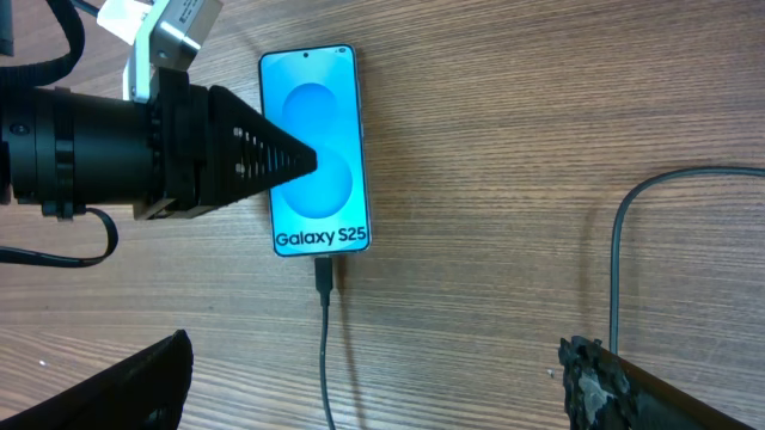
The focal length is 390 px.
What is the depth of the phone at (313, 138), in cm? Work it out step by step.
Real size ~ 14.1 cm
Endpoints: (306, 49), (323, 253)
Size in the image = sqrt((323 - 306)**2 + (253 - 49)**2) = 205 px
Depth = focal length * real size / size in the image = 390 * 14.1 / 205 = 26.8 cm
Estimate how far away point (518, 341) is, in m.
0.243
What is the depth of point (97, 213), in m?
0.356
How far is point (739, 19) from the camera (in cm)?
20.3
